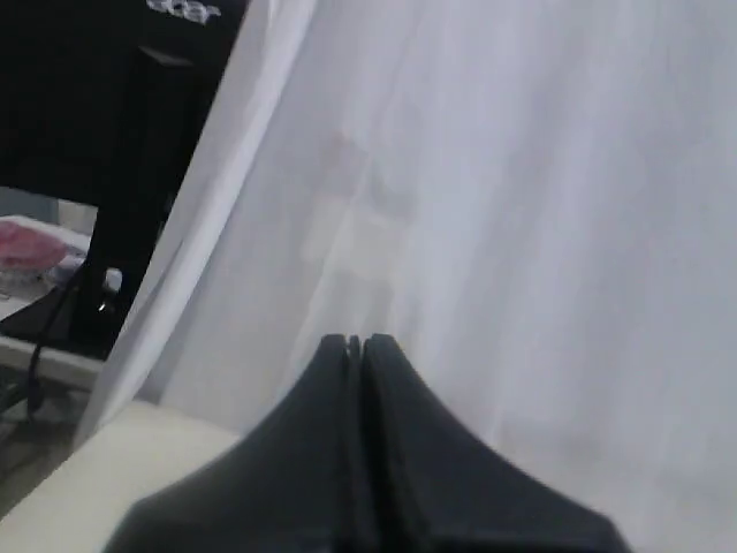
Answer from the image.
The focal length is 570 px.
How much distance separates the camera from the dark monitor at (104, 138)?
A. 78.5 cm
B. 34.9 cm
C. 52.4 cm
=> A. 78.5 cm
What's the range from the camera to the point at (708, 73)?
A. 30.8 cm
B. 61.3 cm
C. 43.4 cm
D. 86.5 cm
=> B. 61.3 cm
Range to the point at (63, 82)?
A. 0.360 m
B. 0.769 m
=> B. 0.769 m
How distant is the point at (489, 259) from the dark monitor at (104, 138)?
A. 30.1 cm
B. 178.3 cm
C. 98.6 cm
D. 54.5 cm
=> D. 54.5 cm
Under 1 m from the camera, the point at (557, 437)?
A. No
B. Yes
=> B. Yes
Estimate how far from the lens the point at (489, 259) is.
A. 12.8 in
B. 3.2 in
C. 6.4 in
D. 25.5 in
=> D. 25.5 in
